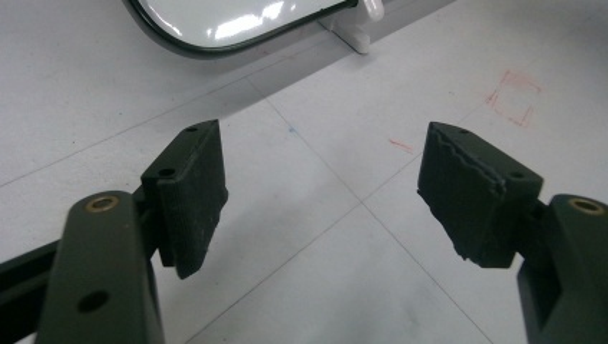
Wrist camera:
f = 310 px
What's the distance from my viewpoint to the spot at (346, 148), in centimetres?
16.0 cm
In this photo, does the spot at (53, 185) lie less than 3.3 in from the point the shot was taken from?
nope
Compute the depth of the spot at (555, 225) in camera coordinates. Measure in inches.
2.6 in
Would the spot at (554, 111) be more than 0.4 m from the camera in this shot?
nope
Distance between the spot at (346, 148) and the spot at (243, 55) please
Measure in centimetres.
8.4 cm
